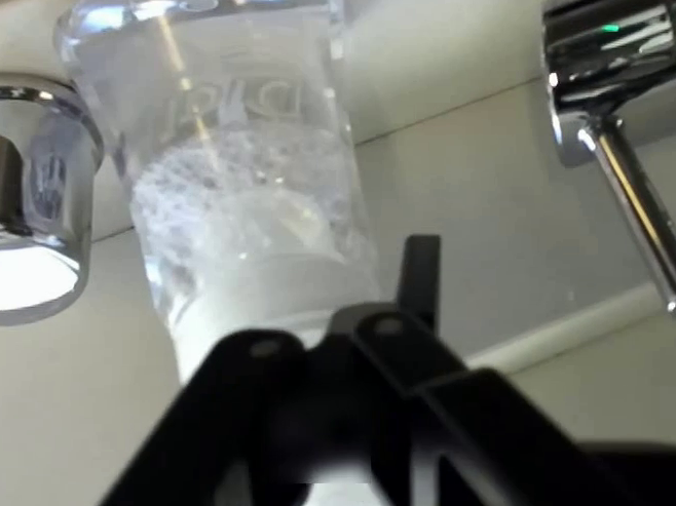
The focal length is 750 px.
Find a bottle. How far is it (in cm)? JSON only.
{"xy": [234, 135], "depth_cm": 18.3}
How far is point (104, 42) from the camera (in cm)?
21.2
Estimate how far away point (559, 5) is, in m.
0.205
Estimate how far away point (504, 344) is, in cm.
23.6
